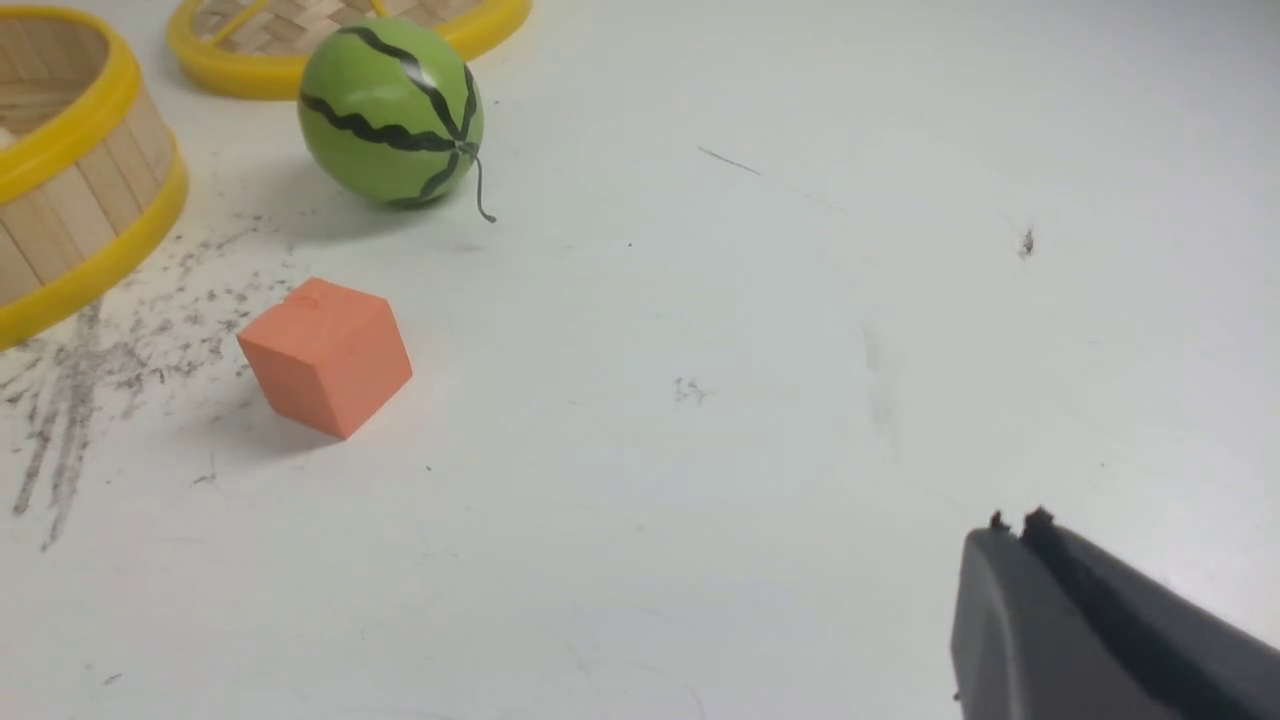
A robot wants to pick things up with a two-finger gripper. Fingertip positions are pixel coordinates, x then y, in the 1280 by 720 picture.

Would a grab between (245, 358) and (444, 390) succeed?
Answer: Yes

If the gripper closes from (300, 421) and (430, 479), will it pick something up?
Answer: No

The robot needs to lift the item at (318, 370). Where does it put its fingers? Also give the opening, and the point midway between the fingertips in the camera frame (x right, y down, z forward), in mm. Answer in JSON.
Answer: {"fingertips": [[298, 454], [401, 315]], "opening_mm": 69, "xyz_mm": [-104, 1, 311]}

